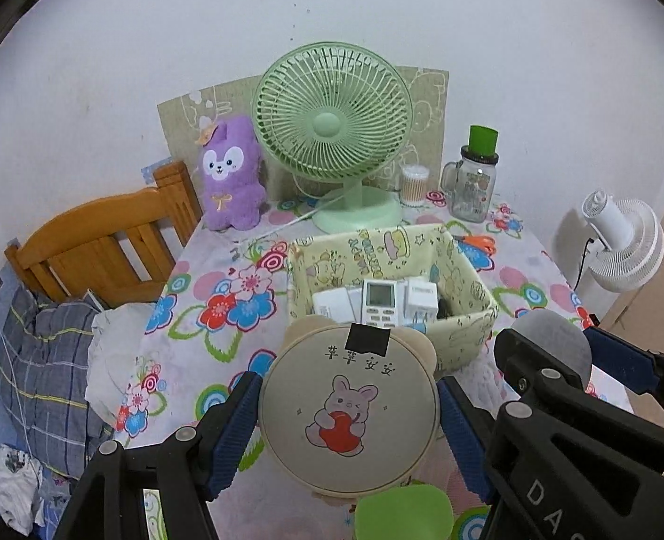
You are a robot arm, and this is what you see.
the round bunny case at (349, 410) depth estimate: 10 cm
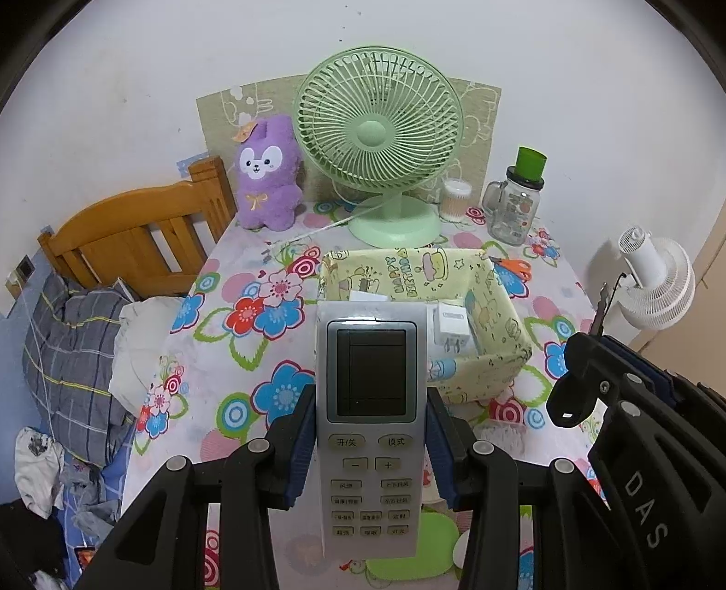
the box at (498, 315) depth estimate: 28 cm
